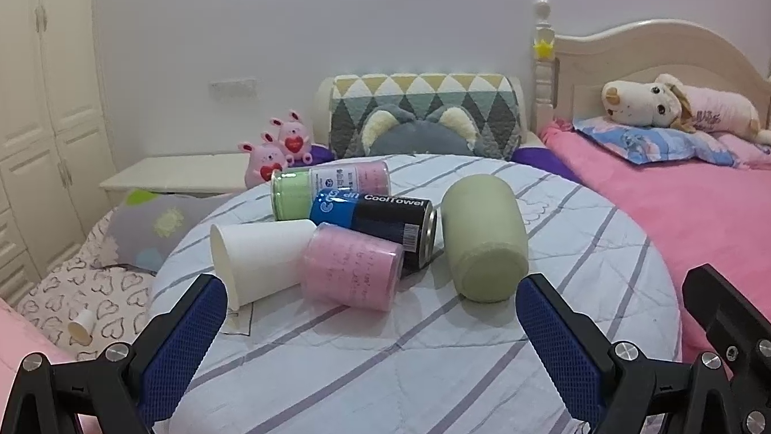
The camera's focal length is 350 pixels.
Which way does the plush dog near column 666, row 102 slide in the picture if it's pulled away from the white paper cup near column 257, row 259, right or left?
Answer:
right
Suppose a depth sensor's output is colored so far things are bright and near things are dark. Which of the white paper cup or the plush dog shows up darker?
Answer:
the white paper cup
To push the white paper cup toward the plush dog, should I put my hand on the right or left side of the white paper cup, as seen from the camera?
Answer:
left
